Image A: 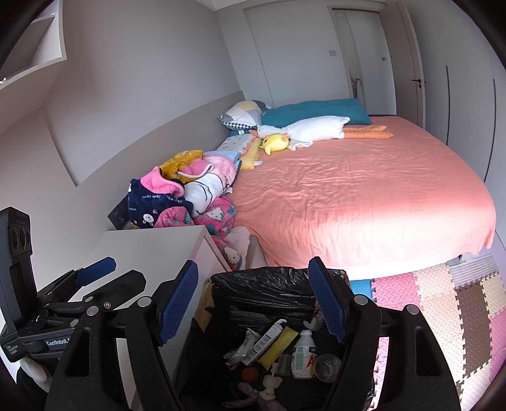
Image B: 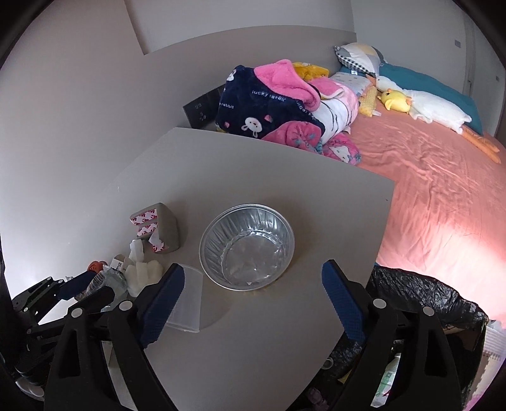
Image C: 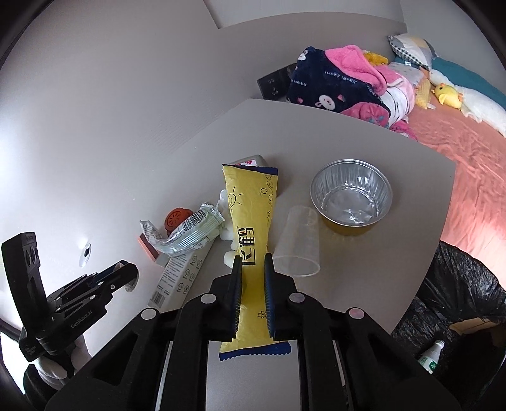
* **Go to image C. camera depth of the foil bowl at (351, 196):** 8 inches
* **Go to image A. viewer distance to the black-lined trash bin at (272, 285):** 16 inches
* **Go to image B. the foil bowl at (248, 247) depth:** 8 inches
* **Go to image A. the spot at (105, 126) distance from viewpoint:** 23 inches
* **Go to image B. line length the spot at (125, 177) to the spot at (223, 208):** 11 inches
